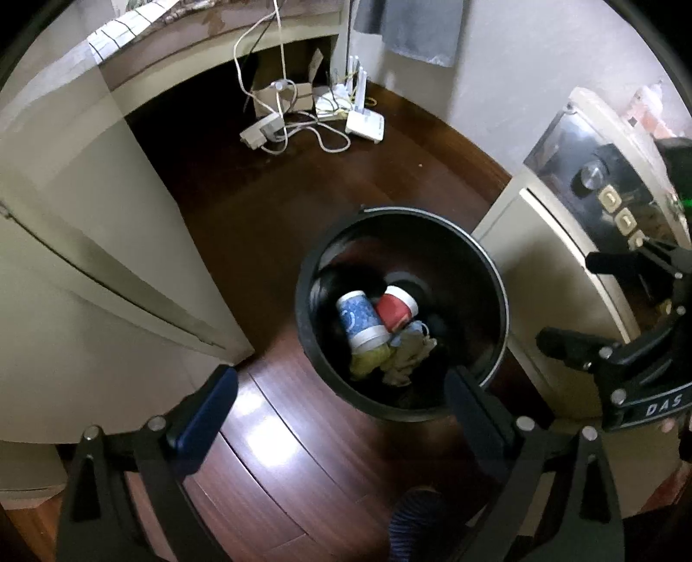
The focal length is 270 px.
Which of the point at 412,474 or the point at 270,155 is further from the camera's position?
the point at 270,155

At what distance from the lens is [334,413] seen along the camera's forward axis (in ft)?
1.47

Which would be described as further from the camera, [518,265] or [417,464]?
[417,464]

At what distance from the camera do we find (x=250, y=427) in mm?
432

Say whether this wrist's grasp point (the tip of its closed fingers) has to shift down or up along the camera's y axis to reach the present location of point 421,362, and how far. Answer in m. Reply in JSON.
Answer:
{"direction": "down", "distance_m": 0.084}

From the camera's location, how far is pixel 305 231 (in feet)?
1.88

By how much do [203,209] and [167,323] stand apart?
0.49m

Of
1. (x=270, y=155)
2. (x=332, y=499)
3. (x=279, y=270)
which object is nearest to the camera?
(x=332, y=499)

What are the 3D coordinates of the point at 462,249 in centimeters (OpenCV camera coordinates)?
(15.7, -5.6, 30.4)

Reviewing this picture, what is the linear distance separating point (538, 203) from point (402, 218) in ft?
0.63

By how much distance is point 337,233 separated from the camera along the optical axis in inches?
11.40

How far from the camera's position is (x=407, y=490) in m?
0.40

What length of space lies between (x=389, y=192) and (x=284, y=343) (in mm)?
438

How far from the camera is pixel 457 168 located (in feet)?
2.17

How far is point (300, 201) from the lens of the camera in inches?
23.77

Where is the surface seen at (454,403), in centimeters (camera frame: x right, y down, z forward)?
(4.8, 4.5, 9.5)

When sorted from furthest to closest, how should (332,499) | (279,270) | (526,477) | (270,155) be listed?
1. (270,155)
2. (279,270)
3. (332,499)
4. (526,477)

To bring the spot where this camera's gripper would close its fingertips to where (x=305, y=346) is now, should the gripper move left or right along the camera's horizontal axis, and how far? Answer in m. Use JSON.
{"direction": "left", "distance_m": 0.032}

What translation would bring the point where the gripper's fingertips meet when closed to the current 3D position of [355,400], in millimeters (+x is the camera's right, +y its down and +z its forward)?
(17, 65, 103)

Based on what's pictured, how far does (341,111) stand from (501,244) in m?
0.66

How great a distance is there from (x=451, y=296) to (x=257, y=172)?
1.889ft

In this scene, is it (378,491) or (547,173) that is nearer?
(547,173)

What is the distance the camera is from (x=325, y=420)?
44.3 centimetres

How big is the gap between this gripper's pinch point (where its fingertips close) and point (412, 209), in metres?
0.23

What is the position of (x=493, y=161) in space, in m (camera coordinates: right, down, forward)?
(0.448, -0.381, 0.592)

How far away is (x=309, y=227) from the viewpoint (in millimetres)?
578

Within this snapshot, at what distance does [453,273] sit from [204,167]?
28.72 inches
